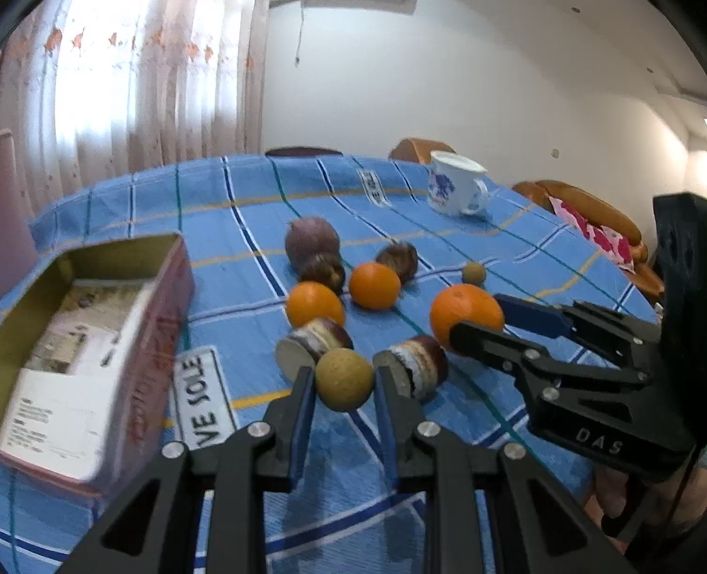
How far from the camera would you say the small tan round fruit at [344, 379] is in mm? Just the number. 106
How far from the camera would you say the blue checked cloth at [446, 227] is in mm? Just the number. 404
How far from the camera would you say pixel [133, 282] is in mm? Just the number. 204
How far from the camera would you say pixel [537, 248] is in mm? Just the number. 374
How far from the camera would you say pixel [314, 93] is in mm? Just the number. 2069
